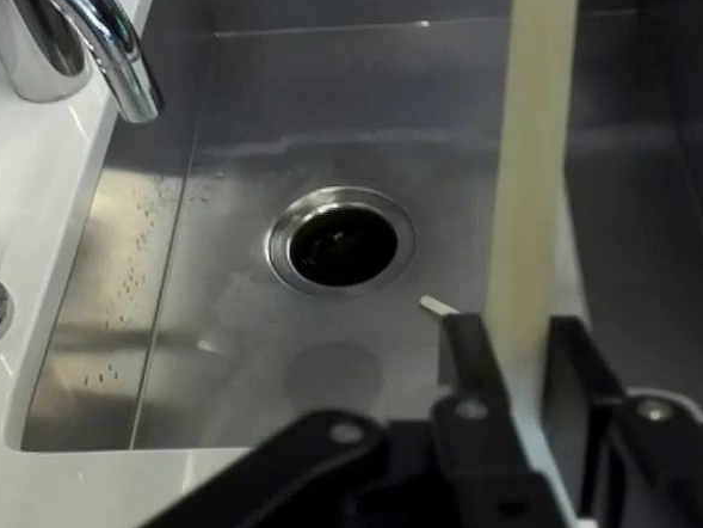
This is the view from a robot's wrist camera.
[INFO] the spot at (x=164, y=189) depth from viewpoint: 70 centimetres.
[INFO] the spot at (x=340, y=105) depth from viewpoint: 81 centimetres.
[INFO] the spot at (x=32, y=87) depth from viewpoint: 56 centimetres.
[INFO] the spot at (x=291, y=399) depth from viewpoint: 61 centimetres.
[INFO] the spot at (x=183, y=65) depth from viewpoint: 77 centimetres.
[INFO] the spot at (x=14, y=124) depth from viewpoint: 56 centimetres.
